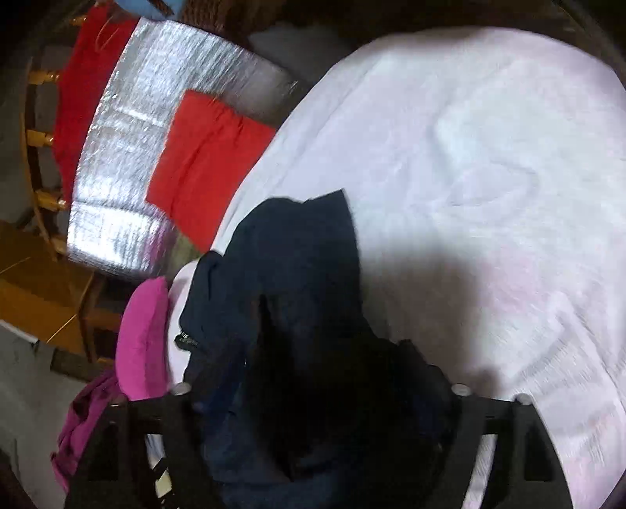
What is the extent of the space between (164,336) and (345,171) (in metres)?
0.591

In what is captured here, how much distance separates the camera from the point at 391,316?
143 millimetres

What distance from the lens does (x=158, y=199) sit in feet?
2.050

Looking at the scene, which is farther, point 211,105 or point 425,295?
point 211,105

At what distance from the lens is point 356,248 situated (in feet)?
0.582

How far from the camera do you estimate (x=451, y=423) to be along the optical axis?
56mm

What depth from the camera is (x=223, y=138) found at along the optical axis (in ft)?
1.700

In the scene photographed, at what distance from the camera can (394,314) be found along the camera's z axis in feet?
0.468

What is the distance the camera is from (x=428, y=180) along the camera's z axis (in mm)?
144

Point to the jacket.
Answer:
[297, 251]

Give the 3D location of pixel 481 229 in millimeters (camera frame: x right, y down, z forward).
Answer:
(92, -23, 109)

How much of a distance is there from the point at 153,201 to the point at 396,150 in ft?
2.533

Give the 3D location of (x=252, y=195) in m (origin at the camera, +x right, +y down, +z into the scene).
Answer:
(-0.111, -0.128, 0.388)

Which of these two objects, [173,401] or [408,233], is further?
[408,233]

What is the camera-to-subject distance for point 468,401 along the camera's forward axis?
62 millimetres

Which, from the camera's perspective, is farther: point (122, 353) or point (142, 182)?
point (142, 182)

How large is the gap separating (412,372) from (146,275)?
3.429 feet

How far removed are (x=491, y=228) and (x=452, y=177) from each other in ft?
0.151
